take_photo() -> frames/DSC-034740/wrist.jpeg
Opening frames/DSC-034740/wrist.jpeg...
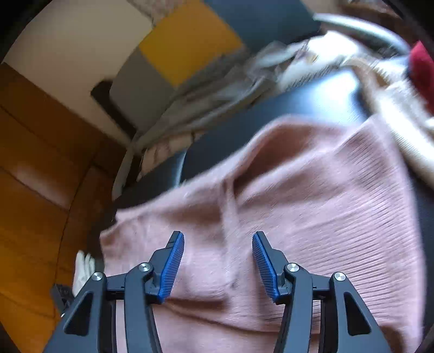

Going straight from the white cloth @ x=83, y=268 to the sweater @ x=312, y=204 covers 65.7 centimetres.
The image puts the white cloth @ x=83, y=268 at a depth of 38.8 centimetres.
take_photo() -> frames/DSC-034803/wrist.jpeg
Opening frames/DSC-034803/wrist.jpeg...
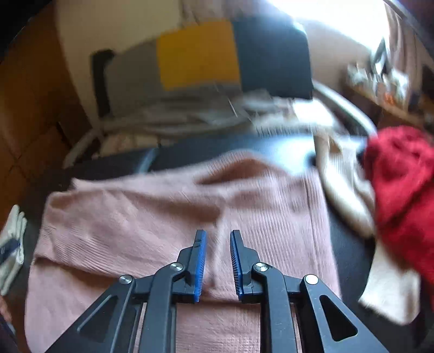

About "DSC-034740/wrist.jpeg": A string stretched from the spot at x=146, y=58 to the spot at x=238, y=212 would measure 84.8 centimetres.
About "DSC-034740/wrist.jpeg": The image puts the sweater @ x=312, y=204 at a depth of 10.8 centimetres.
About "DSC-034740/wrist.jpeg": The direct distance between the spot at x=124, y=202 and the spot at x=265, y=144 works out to 40.5 centimetres.
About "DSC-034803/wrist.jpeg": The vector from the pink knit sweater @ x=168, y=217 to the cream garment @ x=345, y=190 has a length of 22.3 centimetres.
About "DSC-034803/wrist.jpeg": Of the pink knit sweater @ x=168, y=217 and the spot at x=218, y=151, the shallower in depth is the pink knit sweater @ x=168, y=217.
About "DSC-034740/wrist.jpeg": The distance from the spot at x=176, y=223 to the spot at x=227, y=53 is 64.8 centimetres.
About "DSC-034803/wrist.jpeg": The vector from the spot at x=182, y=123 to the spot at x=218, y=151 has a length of 34.1 centimetres.
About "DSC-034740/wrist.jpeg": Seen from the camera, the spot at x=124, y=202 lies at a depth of 40.9 centimetres.
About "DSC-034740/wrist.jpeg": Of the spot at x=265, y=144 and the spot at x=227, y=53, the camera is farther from the spot at x=227, y=53.
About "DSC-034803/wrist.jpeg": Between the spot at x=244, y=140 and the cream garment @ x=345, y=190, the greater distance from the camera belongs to the spot at x=244, y=140.
